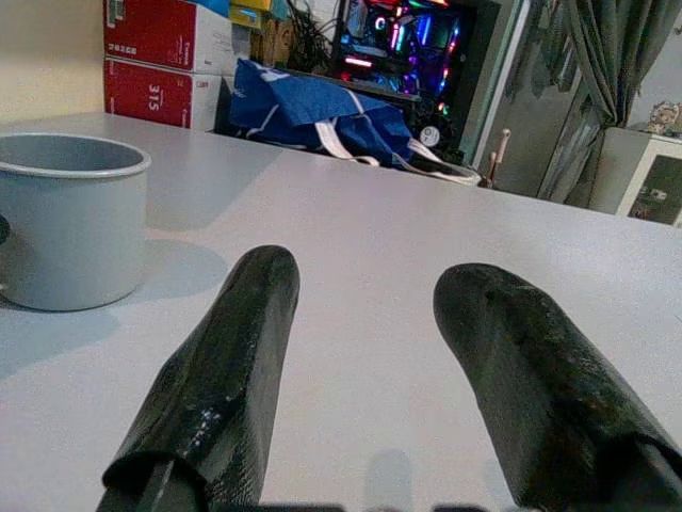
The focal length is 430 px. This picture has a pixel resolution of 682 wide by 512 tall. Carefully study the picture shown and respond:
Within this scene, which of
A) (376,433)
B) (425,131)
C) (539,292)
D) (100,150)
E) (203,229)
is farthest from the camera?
(425,131)

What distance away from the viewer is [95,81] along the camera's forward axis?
69.6cm

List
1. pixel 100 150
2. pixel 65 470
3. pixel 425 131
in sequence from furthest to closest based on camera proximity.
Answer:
pixel 425 131
pixel 100 150
pixel 65 470

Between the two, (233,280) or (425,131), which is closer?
(233,280)

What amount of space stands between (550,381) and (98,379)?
0.197 meters

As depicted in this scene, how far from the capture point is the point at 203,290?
0.279 metres

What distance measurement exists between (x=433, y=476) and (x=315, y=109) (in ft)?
2.361

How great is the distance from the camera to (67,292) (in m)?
0.228

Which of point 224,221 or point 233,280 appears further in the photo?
point 224,221

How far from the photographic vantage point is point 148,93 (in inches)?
28.39

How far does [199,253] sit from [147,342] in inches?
4.46

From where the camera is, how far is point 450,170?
2.903ft

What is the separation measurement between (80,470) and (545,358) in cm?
16.6

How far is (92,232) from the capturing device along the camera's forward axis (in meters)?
0.219

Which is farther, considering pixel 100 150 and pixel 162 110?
pixel 162 110

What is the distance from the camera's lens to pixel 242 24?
2.754 ft

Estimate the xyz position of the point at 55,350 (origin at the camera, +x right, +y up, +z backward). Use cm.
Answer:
(-13.7, -4.7, -20.6)

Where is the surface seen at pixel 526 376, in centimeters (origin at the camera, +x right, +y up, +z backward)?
(2.9, -1.9, -6.8)

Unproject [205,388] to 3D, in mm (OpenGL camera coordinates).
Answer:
(-18, -18, -58)

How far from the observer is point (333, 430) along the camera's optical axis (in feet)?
0.634

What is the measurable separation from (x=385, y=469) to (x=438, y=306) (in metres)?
0.106

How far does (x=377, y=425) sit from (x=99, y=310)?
0.163 metres

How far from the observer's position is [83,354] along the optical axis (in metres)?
0.206
